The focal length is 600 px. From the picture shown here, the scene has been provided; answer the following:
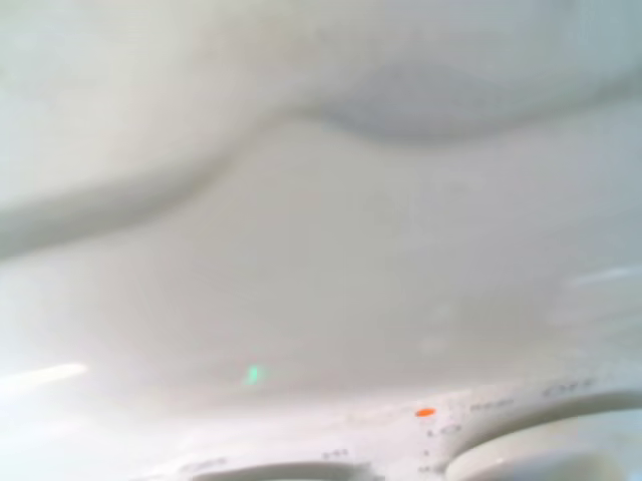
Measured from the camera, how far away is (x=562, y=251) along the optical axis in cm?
8.5

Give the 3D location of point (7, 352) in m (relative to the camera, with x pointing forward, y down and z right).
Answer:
(0.091, 0.016, -0.048)

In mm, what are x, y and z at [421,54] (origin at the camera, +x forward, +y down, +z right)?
(97, -30, 15)

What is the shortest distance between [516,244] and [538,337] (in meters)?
0.021

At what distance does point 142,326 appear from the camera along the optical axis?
8.9 cm

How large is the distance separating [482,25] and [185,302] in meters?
0.063

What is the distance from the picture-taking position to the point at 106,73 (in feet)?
0.336

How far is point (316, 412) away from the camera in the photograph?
0.108m

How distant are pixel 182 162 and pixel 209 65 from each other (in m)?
0.017

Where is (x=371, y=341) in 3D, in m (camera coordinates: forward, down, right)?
(0.092, 0.015, 0.006)

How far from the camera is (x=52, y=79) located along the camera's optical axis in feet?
0.339

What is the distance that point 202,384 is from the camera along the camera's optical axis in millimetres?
95

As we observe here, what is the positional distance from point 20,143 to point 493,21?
81 mm

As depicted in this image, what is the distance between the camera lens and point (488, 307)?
0.090m

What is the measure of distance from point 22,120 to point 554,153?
0.086m

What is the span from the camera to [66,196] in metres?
0.102

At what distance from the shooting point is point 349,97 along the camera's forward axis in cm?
9.8
